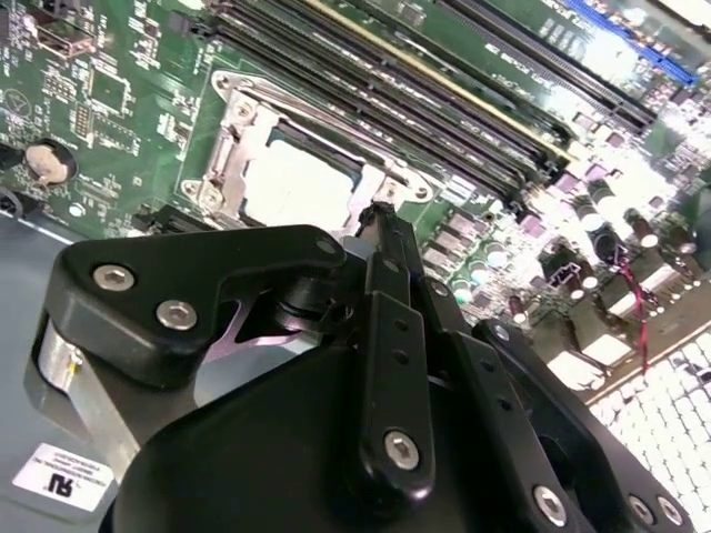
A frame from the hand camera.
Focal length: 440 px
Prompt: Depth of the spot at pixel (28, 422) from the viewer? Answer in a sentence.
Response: The camera sees the spot at pixel (28, 422) at a depth of 17.2 centimetres.

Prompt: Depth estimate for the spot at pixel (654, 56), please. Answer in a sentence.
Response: The range from the camera to the spot at pixel (654, 56) is 14.8 centimetres.

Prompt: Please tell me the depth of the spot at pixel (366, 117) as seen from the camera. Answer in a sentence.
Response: The photo places the spot at pixel (366, 117) at a depth of 17.6 centimetres.

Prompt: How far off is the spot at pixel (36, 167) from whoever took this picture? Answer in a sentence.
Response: Relative to the camera, the spot at pixel (36, 167) sits at a depth of 21.3 centimetres.

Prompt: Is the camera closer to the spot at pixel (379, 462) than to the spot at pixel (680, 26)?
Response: yes

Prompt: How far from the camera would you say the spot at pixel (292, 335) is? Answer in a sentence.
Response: The spot at pixel (292, 335) sits 11.3 centimetres from the camera.

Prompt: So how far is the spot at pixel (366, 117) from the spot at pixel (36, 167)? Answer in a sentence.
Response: The estimated distance from the spot at pixel (36, 167) to the spot at pixel (366, 117) is 16.5 centimetres.

